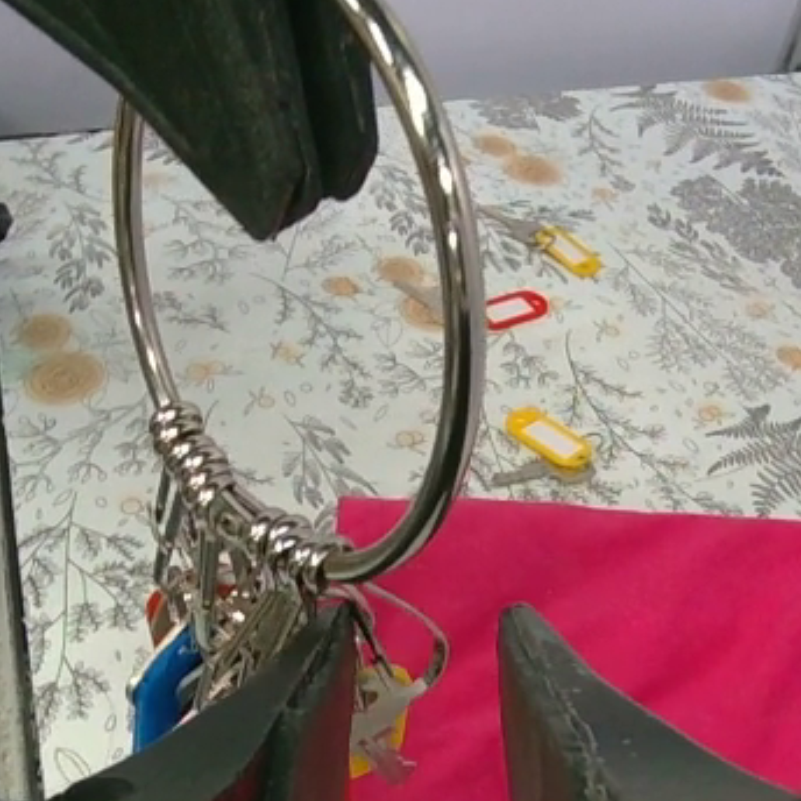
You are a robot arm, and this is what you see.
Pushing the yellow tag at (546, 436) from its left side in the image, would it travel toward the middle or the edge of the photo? The edge.
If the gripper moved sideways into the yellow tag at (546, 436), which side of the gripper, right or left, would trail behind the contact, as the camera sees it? Left.
